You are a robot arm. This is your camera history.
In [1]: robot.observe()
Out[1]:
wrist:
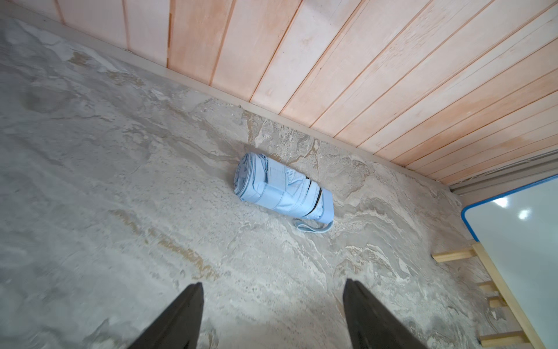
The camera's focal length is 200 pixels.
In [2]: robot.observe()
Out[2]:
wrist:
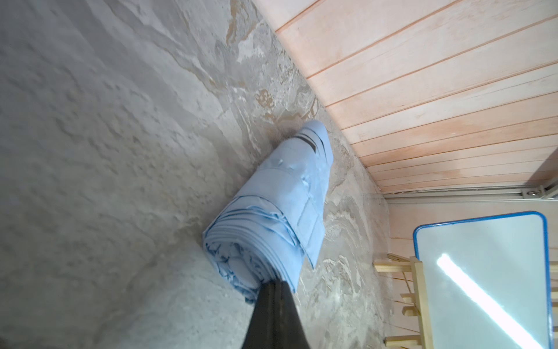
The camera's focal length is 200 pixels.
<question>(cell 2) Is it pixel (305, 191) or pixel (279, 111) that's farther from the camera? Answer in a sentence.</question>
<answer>Pixel (279, 111) is further.</answer>
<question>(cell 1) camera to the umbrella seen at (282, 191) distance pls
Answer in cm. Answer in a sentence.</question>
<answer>It's about 24.6 centimeters away.</answer>
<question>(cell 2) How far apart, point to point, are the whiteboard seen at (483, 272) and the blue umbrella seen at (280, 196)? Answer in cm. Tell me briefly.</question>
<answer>Just about 49.4 centimeters.</answer>
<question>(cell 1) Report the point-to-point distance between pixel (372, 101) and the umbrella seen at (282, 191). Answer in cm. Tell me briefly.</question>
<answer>25.5 centimeters</answer>
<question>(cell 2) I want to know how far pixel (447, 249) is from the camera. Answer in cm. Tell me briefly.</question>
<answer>Somewhere near 37.6 centimeters.</answer>
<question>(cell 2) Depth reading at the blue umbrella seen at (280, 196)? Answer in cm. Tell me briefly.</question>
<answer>Around 10.9 centimeters.</answer>
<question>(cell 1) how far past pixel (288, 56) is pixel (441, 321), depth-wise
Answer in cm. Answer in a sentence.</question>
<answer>It's 8.8 centimeters deeper.</answer>
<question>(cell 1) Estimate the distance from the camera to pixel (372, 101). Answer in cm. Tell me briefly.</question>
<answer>36.0 centimeters or so.</answer>
